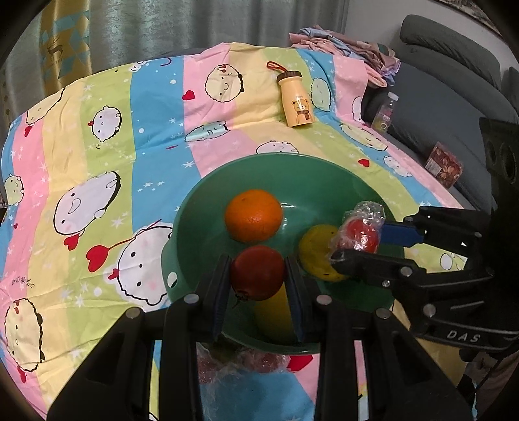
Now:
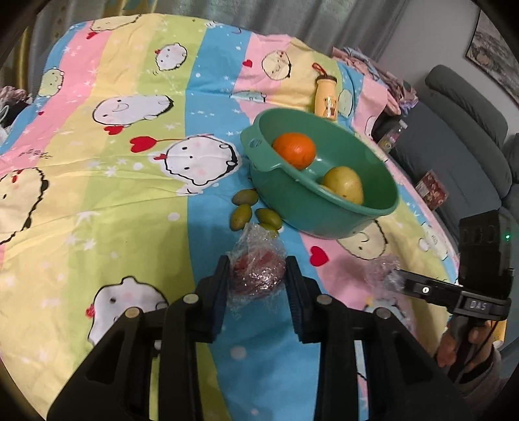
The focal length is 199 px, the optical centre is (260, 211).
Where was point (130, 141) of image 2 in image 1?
[86, 256]
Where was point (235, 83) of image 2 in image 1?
[184, 123]
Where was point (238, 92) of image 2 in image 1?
[191, 131]
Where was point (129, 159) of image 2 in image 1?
[89, 283]
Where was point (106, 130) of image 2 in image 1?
[66, 244]
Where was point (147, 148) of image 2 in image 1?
[101, 263]
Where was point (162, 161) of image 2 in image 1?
[116, 280]
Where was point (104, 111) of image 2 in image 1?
[62, 216]
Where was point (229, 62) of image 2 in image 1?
[168, 104]
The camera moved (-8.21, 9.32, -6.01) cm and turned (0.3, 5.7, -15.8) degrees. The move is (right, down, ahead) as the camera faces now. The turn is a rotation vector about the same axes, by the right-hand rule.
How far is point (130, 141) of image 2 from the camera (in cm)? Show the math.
In image 1: (86, 256)
Lens distortion: too large to triangulate
Depth by eye ≈ 22.6 cm
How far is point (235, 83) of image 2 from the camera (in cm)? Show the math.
In image 1: (184, 123)
Lens distortion: too large to triangulate
Depth by eye ≈ 43.3 cm
